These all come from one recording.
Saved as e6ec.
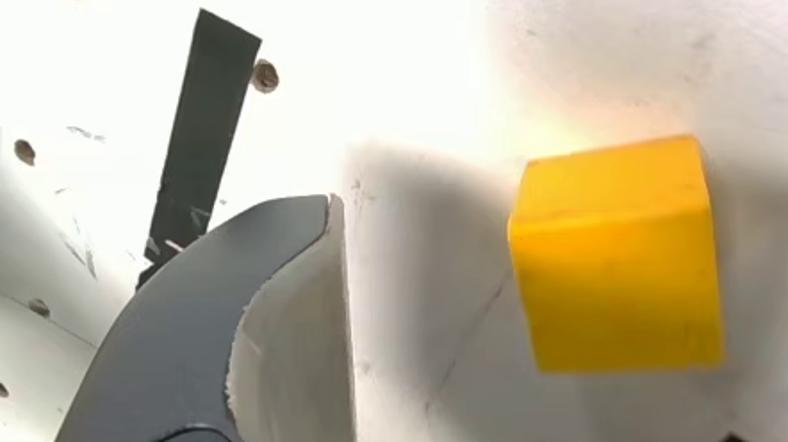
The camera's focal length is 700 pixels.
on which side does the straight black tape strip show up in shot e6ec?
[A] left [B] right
A
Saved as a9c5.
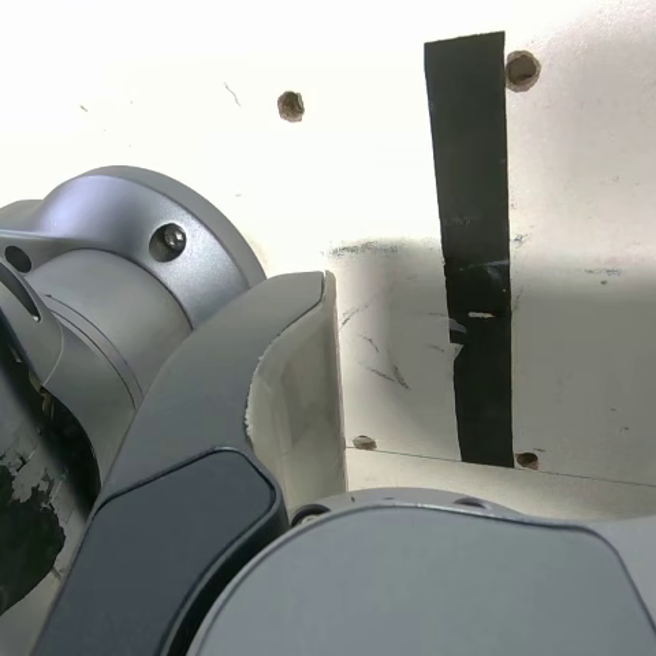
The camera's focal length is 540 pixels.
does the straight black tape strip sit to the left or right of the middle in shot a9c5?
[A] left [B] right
B
